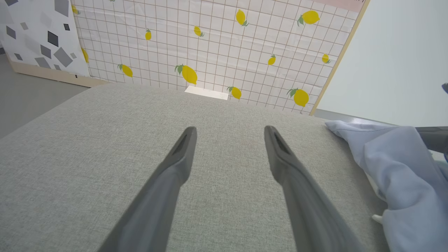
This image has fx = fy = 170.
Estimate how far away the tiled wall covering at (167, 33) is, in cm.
80.1
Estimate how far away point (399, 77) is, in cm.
93.0
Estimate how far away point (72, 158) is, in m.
0.206
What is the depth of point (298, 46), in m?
0.755
